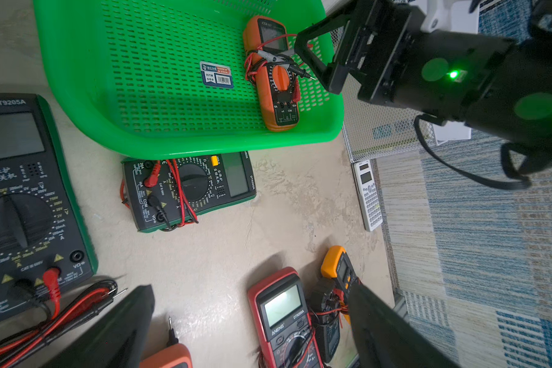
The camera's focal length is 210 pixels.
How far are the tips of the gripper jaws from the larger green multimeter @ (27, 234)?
roughly 0.204 m
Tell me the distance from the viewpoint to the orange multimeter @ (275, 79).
Approximately 0.338 m.
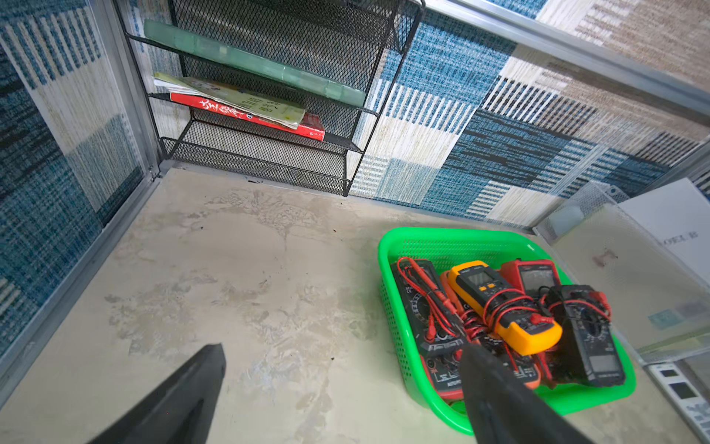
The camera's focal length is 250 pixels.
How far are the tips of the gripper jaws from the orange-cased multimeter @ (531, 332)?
roughly 0.318 m
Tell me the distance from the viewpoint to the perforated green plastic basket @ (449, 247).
Approximately 0.469 m.
